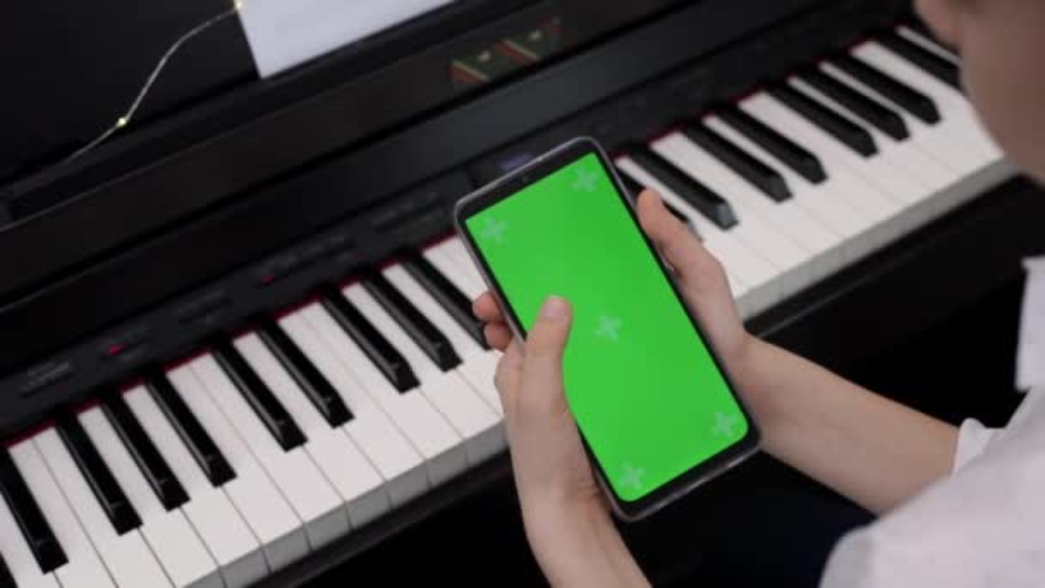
**What's the range from the camera to the white piano key at 246,480?**
Looks like 97.7 cm.

**how far between the white piano key at 246,480 and the black piano key at 98,477**
About 8.1 cm.

**What's the depth of the black piano key at 98,477 in this frame?**
97.6 cm or so.

